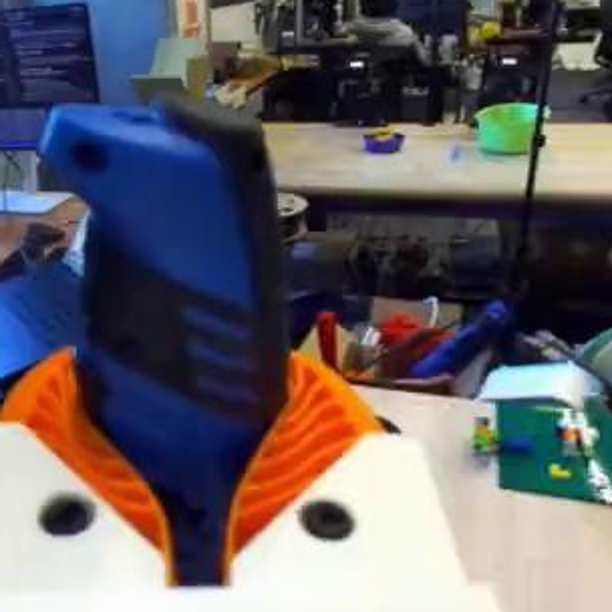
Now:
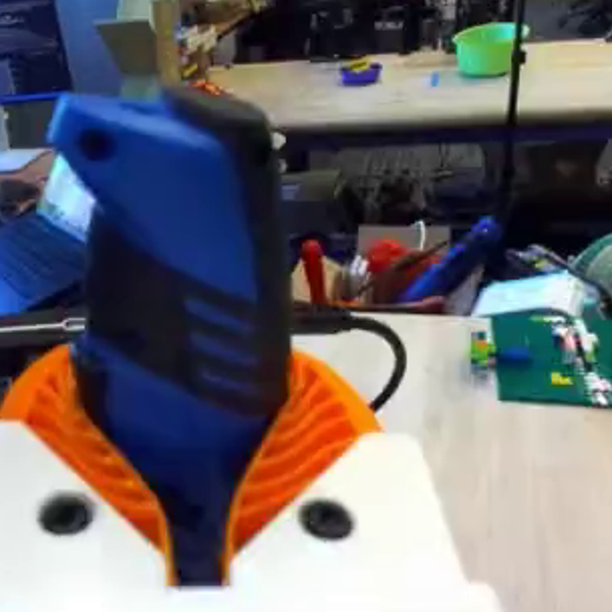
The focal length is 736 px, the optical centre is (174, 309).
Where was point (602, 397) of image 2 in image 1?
[599, 493]
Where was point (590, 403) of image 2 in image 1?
[587, 498]
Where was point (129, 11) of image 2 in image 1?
[163, 66]
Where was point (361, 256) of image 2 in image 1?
[373, 328]
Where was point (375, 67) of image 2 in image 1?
[398, 137]
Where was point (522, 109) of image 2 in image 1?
[539, 190]
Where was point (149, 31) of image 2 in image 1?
[182, 87]
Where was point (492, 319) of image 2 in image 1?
[497, 404]
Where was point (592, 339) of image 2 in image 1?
[593, 433]
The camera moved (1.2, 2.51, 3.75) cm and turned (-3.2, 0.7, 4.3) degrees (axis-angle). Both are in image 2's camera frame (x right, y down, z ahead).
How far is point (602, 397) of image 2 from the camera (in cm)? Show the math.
In image 1: (599, 493)
Lens distortion: small
With the camera's turn undone = (599, 493) rotated by (3.2, -0.7, -4.3) degrees = (593, 418)
Parallax in y = 418 − 397 = 21 px
Pixels from centre = 418 − 309 = 109 px
Depth = (focal length × move down − pixels from centre × move ahead) ÷ parallax = (736 × 2.51 − 109 × 3.75) ÷ 21 = (1847.36 − 408.75) ÷ 21 = 1438.61 ÷ 21 = 68.5 cm
